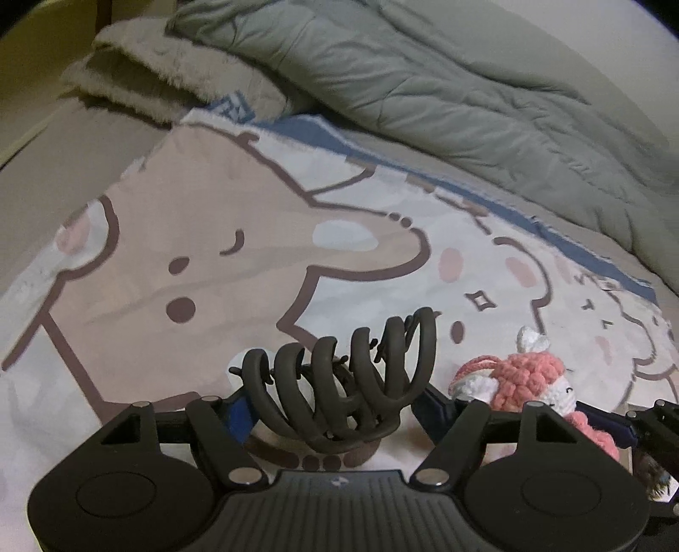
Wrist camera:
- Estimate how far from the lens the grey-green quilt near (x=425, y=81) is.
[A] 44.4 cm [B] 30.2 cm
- A
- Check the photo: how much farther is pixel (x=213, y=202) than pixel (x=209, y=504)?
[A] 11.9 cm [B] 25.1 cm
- B
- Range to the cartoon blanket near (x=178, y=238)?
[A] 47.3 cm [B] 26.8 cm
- B
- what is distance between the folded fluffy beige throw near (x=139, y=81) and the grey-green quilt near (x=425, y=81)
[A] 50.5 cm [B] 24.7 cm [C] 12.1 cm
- A
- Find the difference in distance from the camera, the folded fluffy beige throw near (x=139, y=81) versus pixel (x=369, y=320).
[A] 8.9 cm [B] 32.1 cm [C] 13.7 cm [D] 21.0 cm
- A
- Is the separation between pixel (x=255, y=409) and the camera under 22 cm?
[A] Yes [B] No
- A
